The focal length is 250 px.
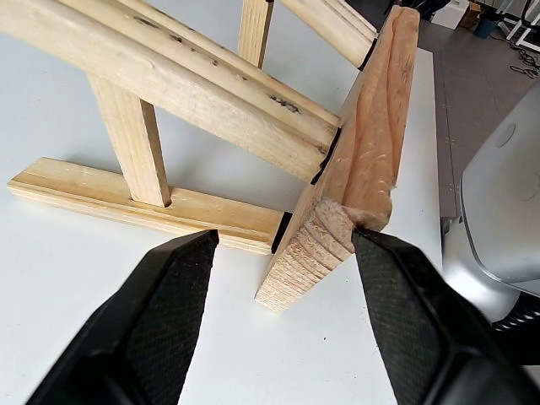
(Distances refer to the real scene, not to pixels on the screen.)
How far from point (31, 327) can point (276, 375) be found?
151mm

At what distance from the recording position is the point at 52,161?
0.215 metres

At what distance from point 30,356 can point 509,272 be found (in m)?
0.313

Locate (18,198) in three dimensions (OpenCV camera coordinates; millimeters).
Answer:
(-200, -16, 196)

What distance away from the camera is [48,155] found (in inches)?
8.77

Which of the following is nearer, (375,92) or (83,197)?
(375,92)

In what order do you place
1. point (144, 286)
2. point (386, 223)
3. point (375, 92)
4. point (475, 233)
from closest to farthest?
1. point (144, 286)
2. point (386, 223)
3. point (375, 92)
4. point (475, 233)

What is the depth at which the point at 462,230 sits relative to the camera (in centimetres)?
24.8

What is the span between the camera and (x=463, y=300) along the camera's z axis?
0.188 ft

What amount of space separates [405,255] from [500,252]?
171 millimetres

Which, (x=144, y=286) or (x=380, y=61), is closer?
(x=144, y=286)

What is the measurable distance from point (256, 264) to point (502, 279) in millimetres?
188

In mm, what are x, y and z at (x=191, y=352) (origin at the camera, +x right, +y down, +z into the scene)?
(-26, 40, 78)

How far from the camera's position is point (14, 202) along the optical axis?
0.635 ft

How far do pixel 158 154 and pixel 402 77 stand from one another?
0.154m

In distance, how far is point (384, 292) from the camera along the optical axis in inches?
2.91

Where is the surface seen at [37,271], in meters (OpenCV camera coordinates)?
(-0.161, 0.035, 0.170)

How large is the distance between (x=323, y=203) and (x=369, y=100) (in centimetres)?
6.0

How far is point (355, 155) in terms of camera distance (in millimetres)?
101

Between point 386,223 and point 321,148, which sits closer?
point 386,223

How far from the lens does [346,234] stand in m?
0.099

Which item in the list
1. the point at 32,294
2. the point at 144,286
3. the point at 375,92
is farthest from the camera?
the point at 32,294

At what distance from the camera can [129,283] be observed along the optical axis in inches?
2.43
